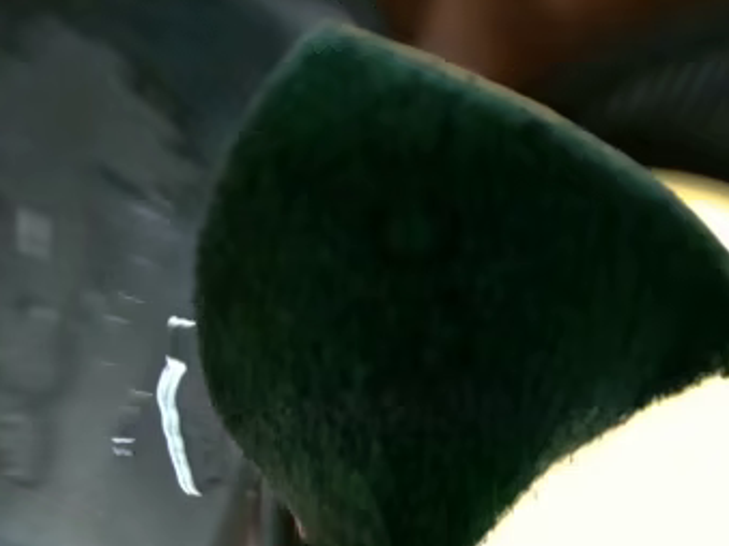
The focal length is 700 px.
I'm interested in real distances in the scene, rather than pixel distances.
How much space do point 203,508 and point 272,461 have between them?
0.195 m

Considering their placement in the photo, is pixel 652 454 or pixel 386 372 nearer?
pixel 386 372

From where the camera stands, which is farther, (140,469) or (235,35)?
(140,469)

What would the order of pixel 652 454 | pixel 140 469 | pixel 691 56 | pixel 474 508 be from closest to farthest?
pixel 474 508 < pixel 691 56 < pixel 652 454 < pixel 140 469

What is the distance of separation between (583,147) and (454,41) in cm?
14.4

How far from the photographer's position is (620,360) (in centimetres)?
7.5

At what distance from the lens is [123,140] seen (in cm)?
23.1

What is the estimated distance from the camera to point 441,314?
0.238ft

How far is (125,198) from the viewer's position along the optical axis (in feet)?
0.770

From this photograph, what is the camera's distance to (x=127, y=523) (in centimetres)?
26.0

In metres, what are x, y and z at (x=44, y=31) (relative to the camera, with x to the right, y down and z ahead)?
(-0.101, -0.076, 0.227)

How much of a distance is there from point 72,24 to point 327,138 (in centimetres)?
18.3

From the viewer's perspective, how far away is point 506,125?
0.254 ft

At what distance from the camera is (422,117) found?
0.077m

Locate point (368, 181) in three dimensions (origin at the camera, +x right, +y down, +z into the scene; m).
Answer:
(0.000, -0.010, 0.075)

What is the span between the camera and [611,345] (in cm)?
7.5

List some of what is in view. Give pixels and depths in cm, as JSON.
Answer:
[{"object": "green sponge", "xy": [439, 334], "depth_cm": 7.3}]

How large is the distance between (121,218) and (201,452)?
87 millimetres
